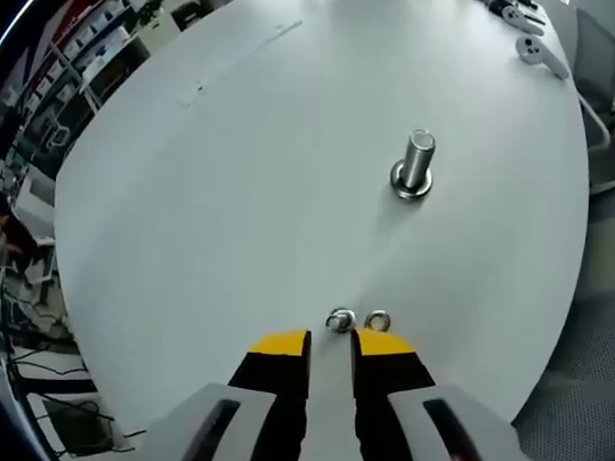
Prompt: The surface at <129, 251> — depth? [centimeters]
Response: 24.8cm.

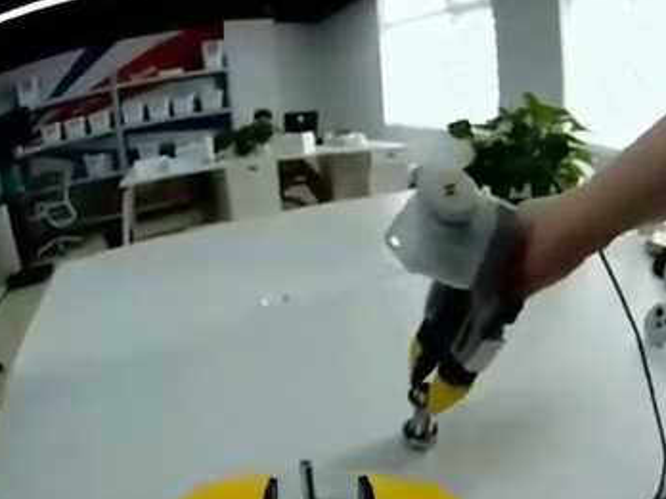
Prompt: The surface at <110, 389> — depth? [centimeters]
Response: 43.8cm.

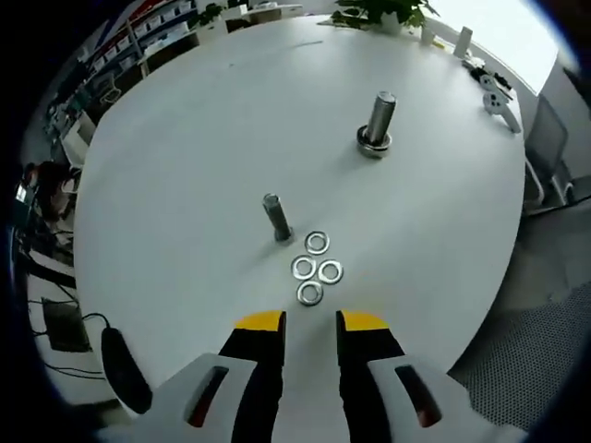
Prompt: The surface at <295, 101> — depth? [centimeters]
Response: 21.7cm.

